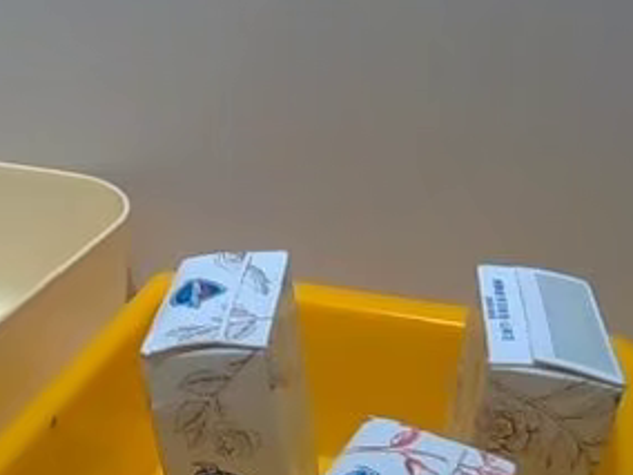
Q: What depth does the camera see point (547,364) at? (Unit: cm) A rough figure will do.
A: 22 cm.
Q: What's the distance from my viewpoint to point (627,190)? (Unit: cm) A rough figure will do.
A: 35 cm.
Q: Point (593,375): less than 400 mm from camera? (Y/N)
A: Y.
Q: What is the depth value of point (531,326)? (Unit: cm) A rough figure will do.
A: 24 cm.
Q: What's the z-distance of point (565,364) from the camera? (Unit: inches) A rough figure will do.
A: 9 in.
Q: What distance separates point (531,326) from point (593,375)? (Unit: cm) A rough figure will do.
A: 2 cm.
